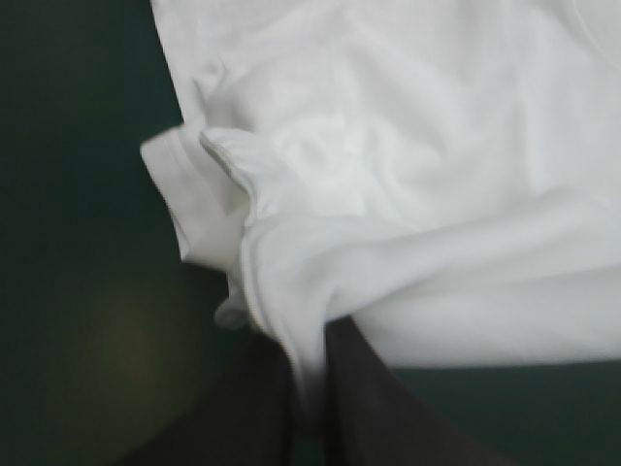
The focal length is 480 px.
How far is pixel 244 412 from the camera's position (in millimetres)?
71

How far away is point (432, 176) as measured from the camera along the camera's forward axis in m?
0.18

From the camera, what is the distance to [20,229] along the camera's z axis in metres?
0.23

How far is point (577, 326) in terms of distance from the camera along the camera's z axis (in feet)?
0.53

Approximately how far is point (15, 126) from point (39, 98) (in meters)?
0.02

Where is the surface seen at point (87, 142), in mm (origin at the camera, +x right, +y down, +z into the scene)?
(-104, -32, 231)

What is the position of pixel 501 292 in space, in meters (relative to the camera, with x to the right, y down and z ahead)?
(0.065, 0.028, 0.161)

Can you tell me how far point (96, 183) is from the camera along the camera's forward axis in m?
0.23

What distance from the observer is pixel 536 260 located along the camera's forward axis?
0.17 m

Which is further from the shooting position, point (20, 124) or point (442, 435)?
point (20, 124)

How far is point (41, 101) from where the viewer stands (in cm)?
23.3

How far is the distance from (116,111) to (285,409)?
0.634 ft

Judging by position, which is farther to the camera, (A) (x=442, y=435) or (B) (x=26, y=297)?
(B) (x=26, y=297)

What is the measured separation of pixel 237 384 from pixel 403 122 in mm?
141

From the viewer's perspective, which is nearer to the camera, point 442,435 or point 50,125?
point 442,435

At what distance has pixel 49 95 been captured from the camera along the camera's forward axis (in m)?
0.23

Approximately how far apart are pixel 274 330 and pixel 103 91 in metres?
0.18
